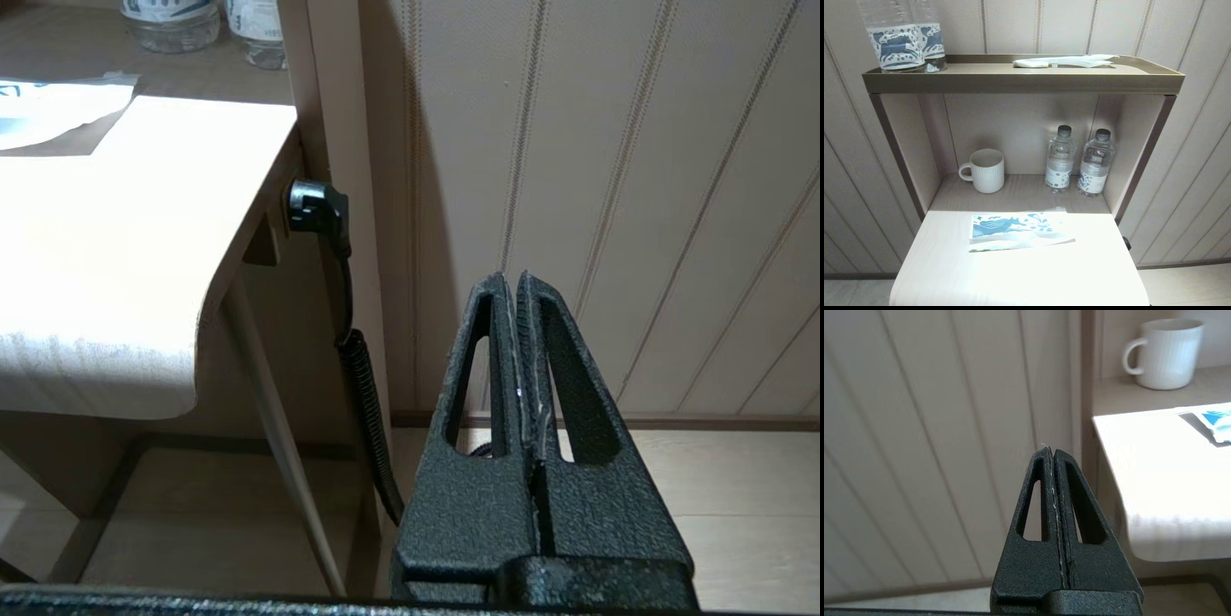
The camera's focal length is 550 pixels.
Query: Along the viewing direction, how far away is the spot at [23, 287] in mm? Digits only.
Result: 273
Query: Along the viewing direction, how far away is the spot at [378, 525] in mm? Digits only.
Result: 1020
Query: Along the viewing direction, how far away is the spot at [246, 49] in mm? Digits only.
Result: 436
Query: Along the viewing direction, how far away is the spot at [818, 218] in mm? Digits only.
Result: 645
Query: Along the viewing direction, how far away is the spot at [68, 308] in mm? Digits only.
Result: 264
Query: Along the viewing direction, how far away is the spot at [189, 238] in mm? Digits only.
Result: 296
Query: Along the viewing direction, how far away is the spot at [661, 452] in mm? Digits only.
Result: 992
